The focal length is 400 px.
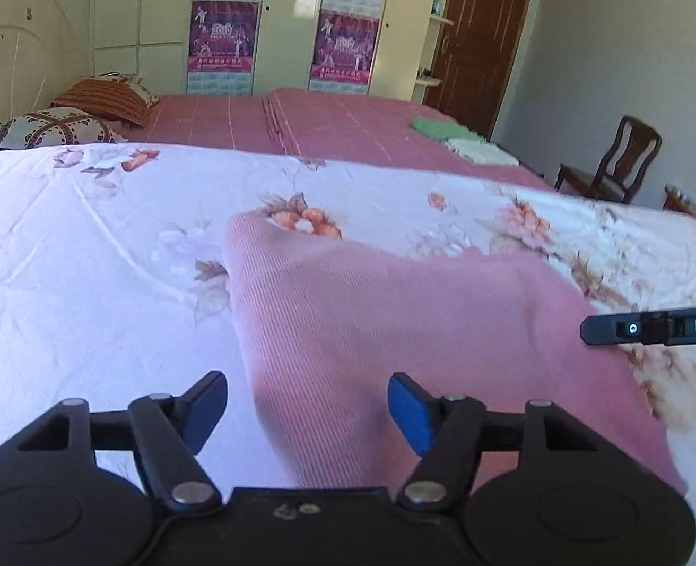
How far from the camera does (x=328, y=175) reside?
16.03 inches

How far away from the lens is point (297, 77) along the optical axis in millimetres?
2157

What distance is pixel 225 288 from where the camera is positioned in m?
0.251

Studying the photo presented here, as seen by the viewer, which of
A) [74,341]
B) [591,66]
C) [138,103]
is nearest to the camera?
[74,341]

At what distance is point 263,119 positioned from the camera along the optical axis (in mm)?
1439

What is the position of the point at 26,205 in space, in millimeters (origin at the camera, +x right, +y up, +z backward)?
(-272, 69, -252)

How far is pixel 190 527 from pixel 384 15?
263.2 cm

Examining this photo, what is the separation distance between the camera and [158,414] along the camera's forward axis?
0.276ft

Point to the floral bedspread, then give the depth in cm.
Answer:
[56, 266], 22.2 cm

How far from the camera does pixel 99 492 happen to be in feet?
0.167

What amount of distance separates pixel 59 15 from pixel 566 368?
1932mm

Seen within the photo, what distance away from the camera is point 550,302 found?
25.9 cm

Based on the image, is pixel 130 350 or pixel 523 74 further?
pixel 523 74

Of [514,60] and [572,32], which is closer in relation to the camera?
[572,32]

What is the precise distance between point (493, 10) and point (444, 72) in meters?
0.756

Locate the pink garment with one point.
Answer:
[401,329]

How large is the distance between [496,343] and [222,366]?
0.153 m

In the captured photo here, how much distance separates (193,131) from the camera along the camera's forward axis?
126.0cm

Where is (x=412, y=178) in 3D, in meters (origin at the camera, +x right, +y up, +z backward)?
(0.077, 0.122, -0.451)
